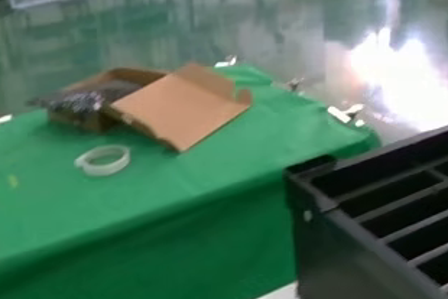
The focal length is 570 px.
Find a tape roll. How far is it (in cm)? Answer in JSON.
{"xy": [85, 162], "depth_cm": 101.3}
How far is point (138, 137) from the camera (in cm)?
110.8
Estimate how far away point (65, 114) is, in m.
1.201
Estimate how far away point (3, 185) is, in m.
0.978
